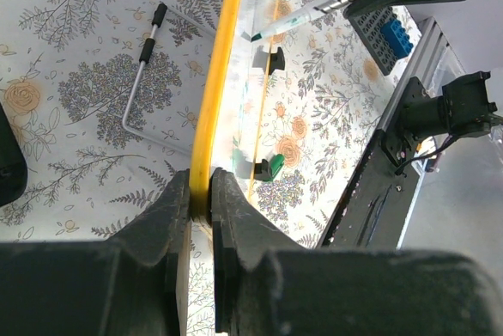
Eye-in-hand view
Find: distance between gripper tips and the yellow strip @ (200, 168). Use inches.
1.1 in.
